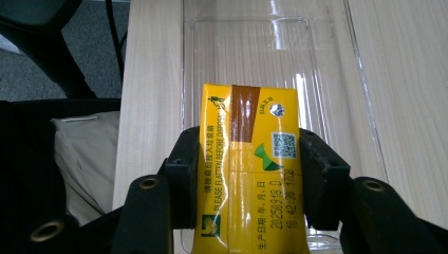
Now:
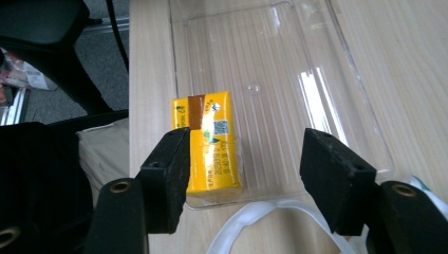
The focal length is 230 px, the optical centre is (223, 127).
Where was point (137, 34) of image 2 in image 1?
[138, 27]
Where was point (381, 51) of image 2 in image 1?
[388, 90]
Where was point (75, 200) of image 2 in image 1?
[46, 201]
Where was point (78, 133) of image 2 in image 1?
[54, 121]
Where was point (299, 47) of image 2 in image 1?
[309, 71]
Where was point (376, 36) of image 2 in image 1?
[385, 73]
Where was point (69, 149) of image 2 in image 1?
[43, 141]
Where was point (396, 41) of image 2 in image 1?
[403, 82]
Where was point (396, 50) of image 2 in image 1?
[402, 91]
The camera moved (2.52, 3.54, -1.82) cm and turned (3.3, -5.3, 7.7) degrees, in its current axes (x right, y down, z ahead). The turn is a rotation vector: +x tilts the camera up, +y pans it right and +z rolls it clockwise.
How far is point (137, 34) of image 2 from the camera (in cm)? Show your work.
In image 1: (138, 27)
Lens distortion: small
Corrected for the turn = (138, 27) rotated by (-3.3, 5.3, -7.7) degrees = (152, 55)
Shift in y = 55 - 34 = 21 px
Pixels from centre = 55 - 127 = -72 px
Depth = (focal length × move down - pixels from centre × move ahead) / shift = (230 × 3.54 - (-72) × (-1.82)) / 21 = (814.2 - 131.04) / 21 = 683.16 / 21 = 32.5 cm
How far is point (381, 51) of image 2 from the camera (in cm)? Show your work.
In image 1: (388, 90)
Lens distortion: small
Corrected for the turn = (388, 90) rotated by (-3.3, 5.3, -7.7) degrees = (414, 77)
Shift in x = 414 - 381 = 33 px
Pixels from centre = 414 - 223 = 191 px
Depth = (focal length × move right - pixels from centre × move ahead) / shift = (230 × 2.52 - 191 × (-1.82)) / 33 = (579.6 - (-347.62)) / 33 = 927.22 / 33 = 28.1 cm
